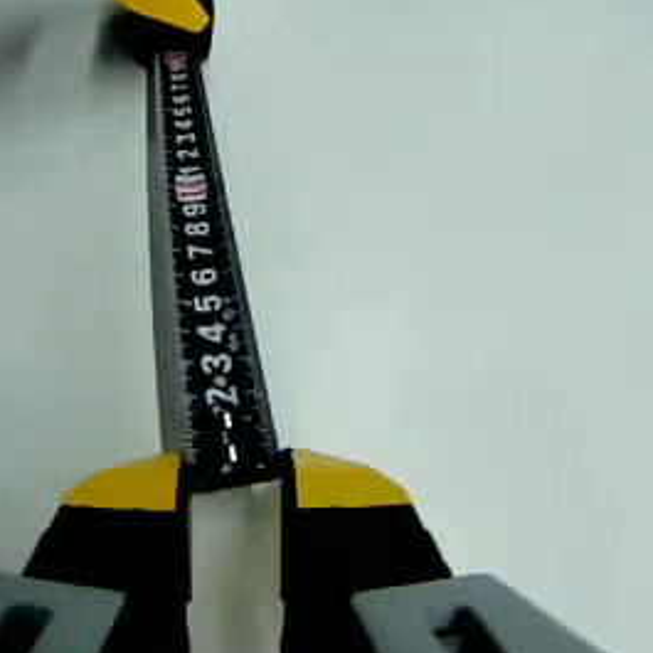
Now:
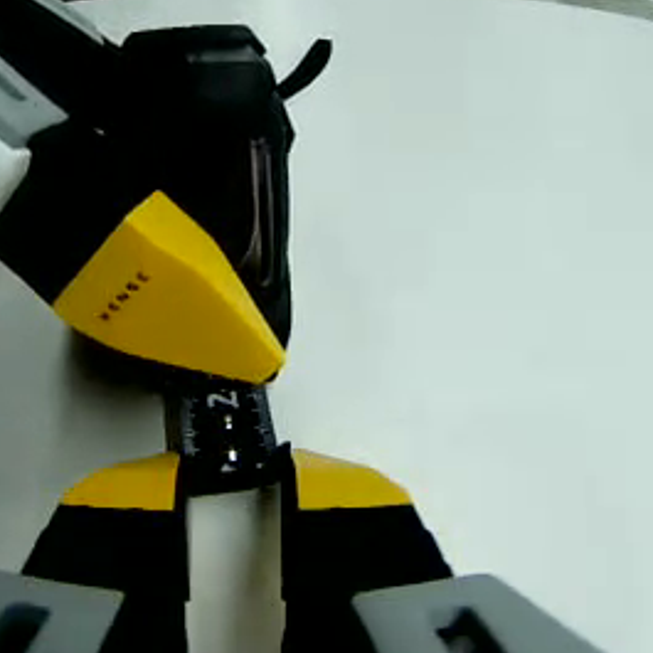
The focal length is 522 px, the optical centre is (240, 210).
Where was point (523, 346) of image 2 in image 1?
[359, 59]
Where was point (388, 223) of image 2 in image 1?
[282, 10]
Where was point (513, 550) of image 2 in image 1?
[342, 133]
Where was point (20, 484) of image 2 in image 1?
[65, 114]
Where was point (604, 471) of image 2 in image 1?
[409, 113]
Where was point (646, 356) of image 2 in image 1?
[452, 74]
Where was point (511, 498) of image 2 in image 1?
[342, 113]
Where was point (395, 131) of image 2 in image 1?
out of view
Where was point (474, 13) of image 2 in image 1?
out of view
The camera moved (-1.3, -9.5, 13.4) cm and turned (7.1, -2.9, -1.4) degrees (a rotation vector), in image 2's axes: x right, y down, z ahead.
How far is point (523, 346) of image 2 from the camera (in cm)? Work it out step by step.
Match in image 1: (359, 59)
Lens distortion: too large to triangulate
Estimated depth ≈ 15.6 cm
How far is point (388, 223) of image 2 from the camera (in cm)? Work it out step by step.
Match in image 1: (282, 10)
Lens distortion: too large to triangulate
Estimated depth ≈ 20.7 cm
